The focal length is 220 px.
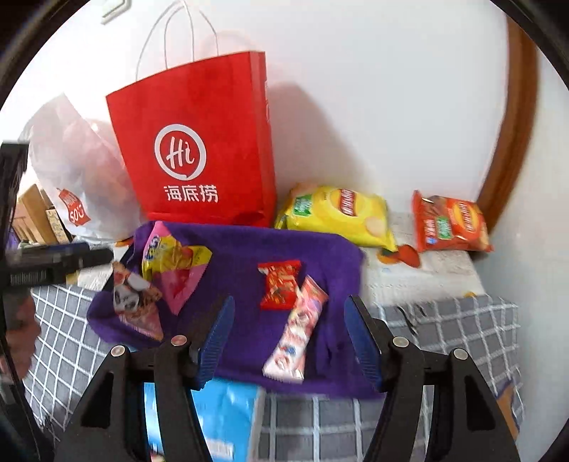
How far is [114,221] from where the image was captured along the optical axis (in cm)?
31.0

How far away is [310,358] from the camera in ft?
0.672

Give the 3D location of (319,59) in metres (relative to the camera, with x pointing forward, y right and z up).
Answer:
(0.245, 0.047, 0.277)

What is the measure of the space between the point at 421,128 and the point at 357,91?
0.133 metres

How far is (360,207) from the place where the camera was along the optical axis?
1.121 feet

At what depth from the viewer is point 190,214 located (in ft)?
1.045

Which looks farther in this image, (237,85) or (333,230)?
(333,230)

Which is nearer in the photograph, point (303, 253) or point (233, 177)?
point (233, 177)

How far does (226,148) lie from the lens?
237mm

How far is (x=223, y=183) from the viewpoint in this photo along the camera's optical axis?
0.902 ft

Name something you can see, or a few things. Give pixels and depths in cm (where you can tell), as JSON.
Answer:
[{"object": "orange chip bag", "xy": [452, 224], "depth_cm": 31.9}, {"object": "blue packet", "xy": [228, 409], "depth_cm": 12.9}, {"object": "white plastic bag", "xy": [71, 167]}, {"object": "yellow chip bag", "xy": [338, 213], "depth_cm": 32.9}, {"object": "purple towel", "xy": [242, 249], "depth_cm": 32.0}, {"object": "small red packet", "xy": [281, 284], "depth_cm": 26.0}]

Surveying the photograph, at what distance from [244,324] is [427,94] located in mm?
450

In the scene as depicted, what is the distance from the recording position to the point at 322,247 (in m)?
0.302

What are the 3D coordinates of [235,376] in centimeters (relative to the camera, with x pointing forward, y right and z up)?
(16.7, -4.8, -12.2)

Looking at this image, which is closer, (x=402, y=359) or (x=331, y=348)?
(x=402, y=359)

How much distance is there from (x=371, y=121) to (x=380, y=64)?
4.13 inches

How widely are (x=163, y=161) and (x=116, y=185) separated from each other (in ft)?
0.445

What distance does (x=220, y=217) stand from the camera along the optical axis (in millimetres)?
314
